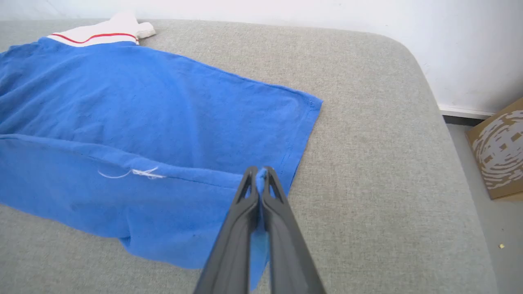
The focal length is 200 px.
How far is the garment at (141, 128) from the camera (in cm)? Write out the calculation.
True size ≈ 24.3 cm
Opposite edges: (100, 235), (171, 53)
Apparent size = √((171 − 100)² + (235 − 53)²) = 195 px
Depth = focal length × true size / apparent size = 200 × 24.3 / 195 = 24.9 cm
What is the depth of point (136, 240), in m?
0.168
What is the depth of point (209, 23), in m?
0.362
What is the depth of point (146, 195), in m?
0.167
